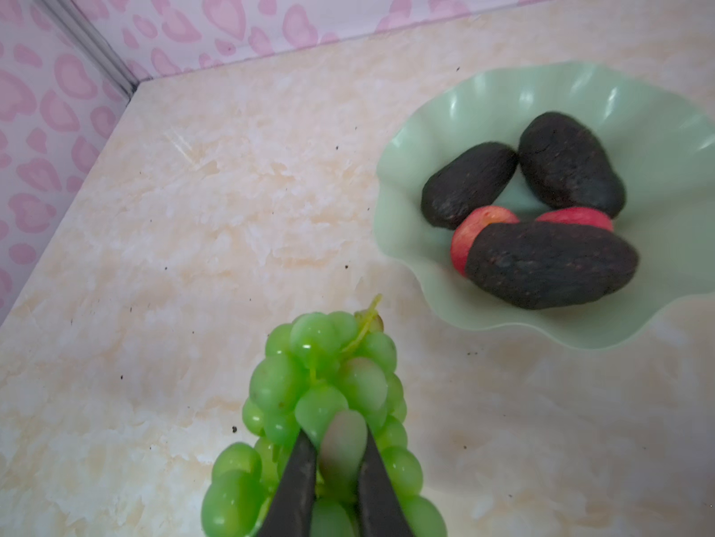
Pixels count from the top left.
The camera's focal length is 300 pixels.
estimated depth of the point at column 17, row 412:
0.318 m
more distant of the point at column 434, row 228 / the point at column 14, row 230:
the point at column 14, row 230
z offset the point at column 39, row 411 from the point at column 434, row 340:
0.054 m
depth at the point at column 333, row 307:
0.288 m
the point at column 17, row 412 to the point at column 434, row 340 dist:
0.476 m
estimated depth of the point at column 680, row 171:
0.226 m
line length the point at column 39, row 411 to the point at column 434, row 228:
0.470 m
